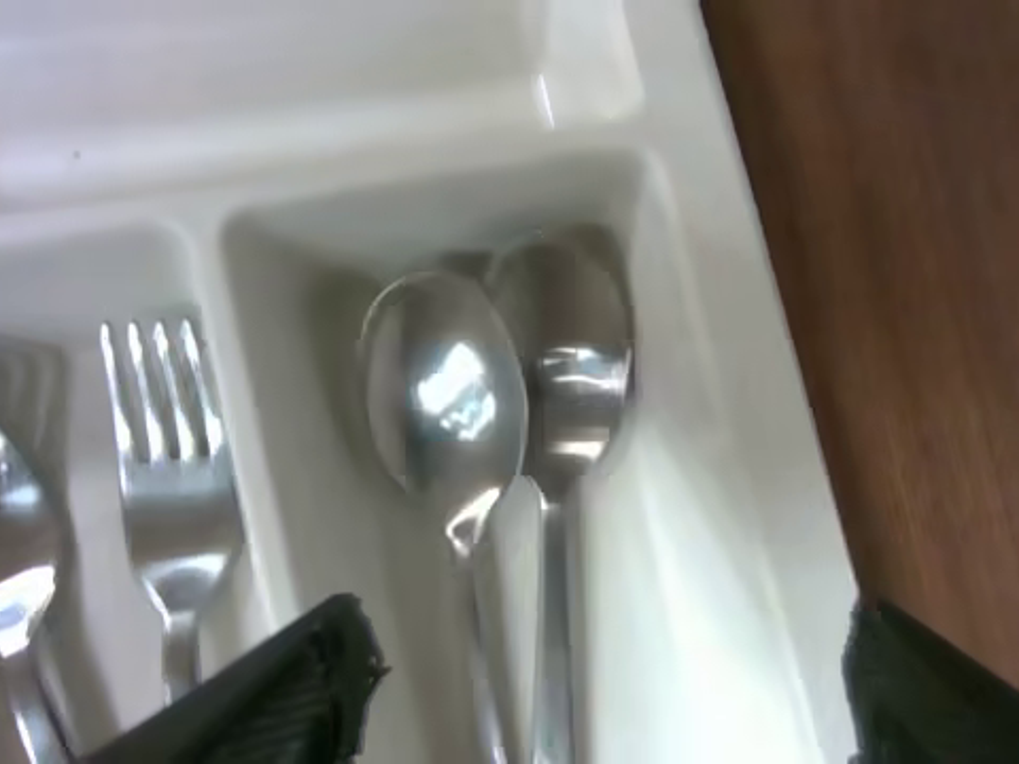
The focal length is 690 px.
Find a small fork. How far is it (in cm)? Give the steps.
Pixel: (177, 484)
Edge pixels: (154, 321), (197, 625)
Size in the image = √((197 - 154)² + (625 - 321)²) = 307 px
Actual size ≈ 7.6 cm
Depth = focal length · actual size / size in the image = 690 · 7.6 / 307 = 17.1 cm
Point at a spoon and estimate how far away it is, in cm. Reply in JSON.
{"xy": [446, 406], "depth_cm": 18.3}
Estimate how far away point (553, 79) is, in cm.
22.0
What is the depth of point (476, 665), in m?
0.187
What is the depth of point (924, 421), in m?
0.240
